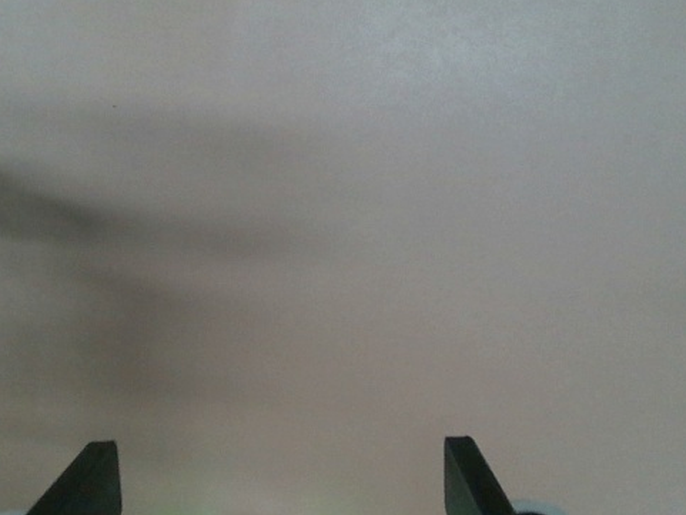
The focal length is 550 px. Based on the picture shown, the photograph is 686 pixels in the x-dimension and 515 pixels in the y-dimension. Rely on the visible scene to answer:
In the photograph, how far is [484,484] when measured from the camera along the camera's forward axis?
0.125 m

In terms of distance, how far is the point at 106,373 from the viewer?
644 millimetres

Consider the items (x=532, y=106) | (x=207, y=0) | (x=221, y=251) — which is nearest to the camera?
(x=207, y=0)

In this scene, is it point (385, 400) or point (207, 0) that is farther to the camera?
point (385, 400)

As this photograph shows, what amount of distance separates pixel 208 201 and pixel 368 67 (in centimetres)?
21.5

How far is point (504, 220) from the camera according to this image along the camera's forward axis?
593mm

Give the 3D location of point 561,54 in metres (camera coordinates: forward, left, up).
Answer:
(0.541, -0.213, 0.198)

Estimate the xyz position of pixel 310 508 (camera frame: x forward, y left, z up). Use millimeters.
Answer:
(709, 43, -320)

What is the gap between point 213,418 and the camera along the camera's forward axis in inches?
26.19

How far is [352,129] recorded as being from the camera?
560 millimetres

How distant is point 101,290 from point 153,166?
0.157m

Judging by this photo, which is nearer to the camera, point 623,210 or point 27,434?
point 623,210

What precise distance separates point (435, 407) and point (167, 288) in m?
0.342

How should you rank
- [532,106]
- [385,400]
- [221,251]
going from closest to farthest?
[532,106] → [221,251] → [385,400]

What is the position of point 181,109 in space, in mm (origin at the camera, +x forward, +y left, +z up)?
(551, 164, 151)

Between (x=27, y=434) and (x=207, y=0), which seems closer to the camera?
(x=207, y=0)

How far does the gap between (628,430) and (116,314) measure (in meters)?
0.620

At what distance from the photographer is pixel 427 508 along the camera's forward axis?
0.710m

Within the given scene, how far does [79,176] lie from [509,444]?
1.919 ft

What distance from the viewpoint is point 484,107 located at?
55.6cm

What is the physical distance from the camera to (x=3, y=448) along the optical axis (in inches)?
26.62

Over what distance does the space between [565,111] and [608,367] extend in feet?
0.983

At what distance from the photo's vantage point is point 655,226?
0.597 meters
